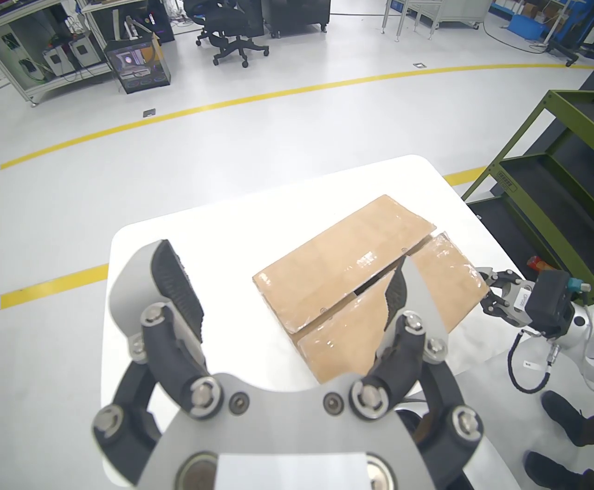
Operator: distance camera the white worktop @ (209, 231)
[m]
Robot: 0.60 meters
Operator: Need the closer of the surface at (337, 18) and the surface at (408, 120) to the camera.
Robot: the surface at (408, 120)
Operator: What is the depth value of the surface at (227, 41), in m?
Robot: 2.36 meters
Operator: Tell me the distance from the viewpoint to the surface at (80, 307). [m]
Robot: 1.12 meters
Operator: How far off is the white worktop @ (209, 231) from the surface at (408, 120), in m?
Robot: 2.05 meters
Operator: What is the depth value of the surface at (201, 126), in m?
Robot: 1.87 meters
